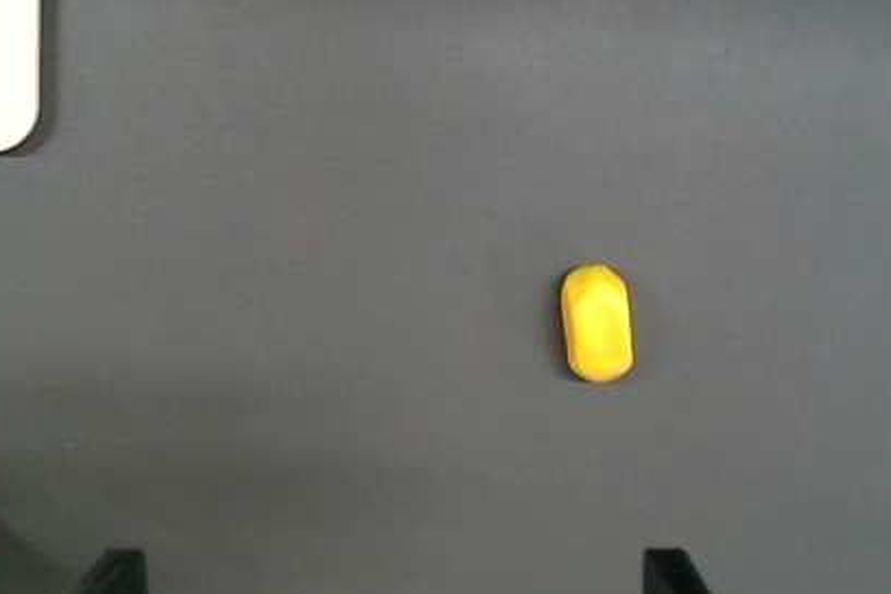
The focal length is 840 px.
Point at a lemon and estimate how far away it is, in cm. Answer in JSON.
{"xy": [601, 324], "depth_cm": 55.6}
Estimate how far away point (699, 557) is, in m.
0.625
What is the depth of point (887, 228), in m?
0.593
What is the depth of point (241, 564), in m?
0.626
